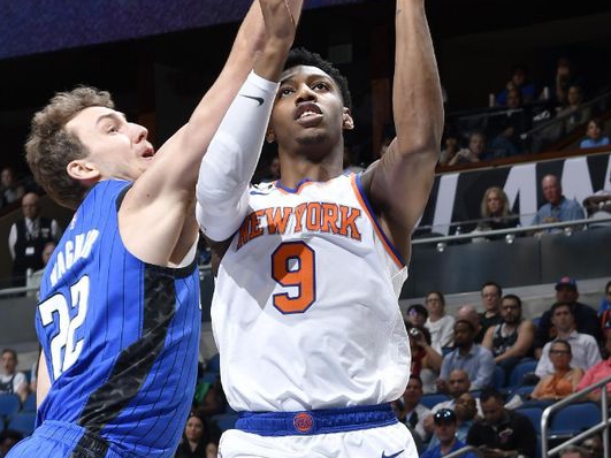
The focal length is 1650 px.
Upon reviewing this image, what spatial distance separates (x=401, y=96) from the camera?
17.3 feet

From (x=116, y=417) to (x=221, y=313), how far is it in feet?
2.47

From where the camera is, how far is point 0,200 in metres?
21.6

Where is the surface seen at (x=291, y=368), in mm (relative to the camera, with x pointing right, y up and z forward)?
(-44, -443, 5202)

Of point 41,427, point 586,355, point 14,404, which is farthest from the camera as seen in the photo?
point 14,404

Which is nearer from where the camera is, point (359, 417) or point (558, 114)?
point (359, 417)

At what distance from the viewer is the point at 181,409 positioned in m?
4.92

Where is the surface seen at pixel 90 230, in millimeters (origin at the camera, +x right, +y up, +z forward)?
(-653, -5, 4982)

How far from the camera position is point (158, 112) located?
23.9m

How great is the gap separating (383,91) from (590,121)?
4257mm

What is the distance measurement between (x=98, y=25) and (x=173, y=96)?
2.32m

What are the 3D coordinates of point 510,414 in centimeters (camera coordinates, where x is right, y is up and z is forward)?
(157, -142, 1261)

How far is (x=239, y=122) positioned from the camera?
5014mm

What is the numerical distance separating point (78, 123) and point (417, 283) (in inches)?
431

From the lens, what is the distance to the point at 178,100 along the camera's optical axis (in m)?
24.3

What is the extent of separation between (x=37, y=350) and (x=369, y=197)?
1275 cm

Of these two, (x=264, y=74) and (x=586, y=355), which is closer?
(x=264, y=74)

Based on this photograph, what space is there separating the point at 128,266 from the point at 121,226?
0.13 m

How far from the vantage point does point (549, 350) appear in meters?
13.5

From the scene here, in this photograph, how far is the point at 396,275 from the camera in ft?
17.8

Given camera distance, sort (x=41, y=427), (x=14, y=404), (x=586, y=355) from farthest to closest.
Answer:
1. (x=14, y=404)
2. (x=586, y=355)
3. (x=41, y=427)

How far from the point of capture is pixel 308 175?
5546mm

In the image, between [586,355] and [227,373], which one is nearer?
[227,373]
